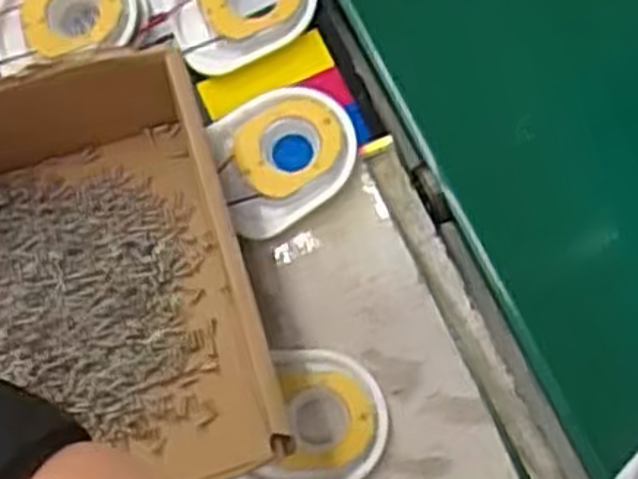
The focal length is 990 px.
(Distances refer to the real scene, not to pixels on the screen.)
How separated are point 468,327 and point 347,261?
1.90 inches

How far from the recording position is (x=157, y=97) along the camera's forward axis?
0.333m

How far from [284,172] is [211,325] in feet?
0.206

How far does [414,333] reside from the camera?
0.347 metres

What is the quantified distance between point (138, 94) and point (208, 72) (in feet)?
0.166

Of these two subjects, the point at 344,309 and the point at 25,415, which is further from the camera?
the point at 344,309

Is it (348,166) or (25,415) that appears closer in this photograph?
(25,415)

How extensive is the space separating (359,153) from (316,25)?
0.055 metres

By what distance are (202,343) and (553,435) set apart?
0.415 feet

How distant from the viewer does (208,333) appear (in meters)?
0.339

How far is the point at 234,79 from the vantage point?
37.1 centimetres

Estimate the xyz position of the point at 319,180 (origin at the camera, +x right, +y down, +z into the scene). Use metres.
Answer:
(0.000, -0.021, 0.355)

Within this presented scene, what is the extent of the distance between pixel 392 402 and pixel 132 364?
0.090 meters

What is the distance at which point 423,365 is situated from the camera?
0.344m

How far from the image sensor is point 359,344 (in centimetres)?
34.9

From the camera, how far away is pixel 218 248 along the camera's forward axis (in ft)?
1.145

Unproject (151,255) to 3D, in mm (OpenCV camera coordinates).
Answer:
(-59, 6, 346)

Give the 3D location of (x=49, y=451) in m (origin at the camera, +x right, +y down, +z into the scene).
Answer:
(-0.051, 0.040, 0.186)

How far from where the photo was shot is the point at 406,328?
347 millimetres

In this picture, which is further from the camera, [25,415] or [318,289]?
[318,289]

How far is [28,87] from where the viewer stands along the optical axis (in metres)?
0.312
